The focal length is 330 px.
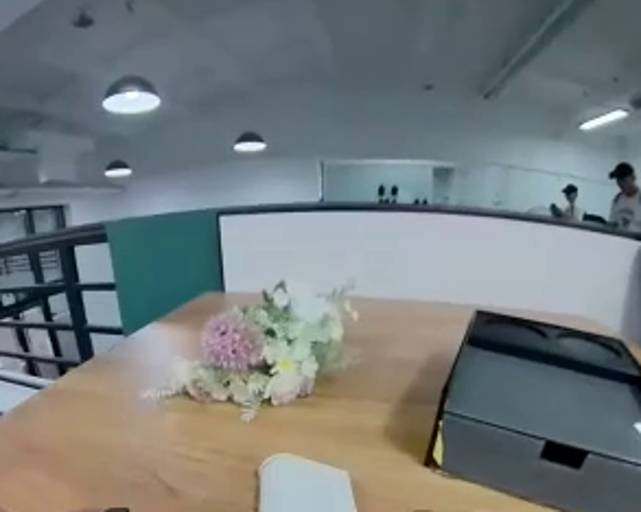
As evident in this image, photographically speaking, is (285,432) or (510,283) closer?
(285,432)

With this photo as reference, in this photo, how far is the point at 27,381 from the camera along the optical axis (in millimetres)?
1407

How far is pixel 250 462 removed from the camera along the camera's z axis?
0.777 feet

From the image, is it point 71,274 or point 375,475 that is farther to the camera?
point 71,274

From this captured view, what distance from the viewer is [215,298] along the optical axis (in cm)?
79.9

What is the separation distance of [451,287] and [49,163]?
6.122 meters

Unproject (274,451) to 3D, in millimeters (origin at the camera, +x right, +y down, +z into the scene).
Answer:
(-37, 171, 255)

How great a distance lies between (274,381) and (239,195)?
5849mm

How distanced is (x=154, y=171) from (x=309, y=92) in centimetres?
309.2

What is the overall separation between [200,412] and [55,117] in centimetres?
624.8

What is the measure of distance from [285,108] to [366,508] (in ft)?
19.772

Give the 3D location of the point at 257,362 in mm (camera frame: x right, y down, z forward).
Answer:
(-67, 112, 336)

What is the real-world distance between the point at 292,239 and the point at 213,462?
63.2 centimetres

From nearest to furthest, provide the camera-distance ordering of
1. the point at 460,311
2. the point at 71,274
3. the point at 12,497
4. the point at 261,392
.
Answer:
the point at 12,497 → the point at 261,392 → the point at 460,311 → the point at 71,274

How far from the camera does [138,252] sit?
955 millimetres

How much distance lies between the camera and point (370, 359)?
0.460 meters

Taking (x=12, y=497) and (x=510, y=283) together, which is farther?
(x=510, y=283)

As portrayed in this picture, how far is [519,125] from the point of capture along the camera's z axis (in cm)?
507.4

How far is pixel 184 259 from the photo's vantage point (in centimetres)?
92.5

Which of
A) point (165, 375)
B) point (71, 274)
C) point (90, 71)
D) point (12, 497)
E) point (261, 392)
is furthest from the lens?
point (90, 71)

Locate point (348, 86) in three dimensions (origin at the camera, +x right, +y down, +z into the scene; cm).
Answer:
(50.2, -274.5, 544.1)

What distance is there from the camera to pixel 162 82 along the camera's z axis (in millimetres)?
4547

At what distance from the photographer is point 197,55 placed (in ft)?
13.725
